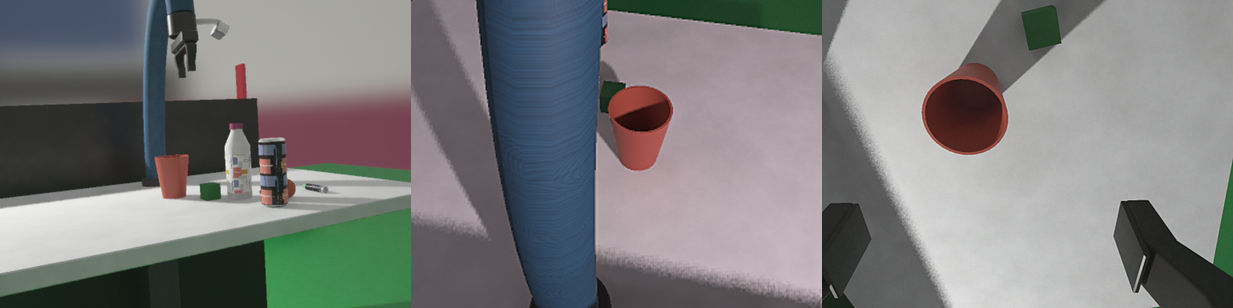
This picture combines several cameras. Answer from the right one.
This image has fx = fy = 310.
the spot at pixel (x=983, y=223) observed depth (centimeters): 48.8
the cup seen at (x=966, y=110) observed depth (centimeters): 37.4
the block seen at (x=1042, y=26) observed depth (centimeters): 31.4
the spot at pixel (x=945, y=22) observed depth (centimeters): 34.0
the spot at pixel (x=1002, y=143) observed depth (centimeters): 41.8
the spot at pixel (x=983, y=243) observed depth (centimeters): 51.0
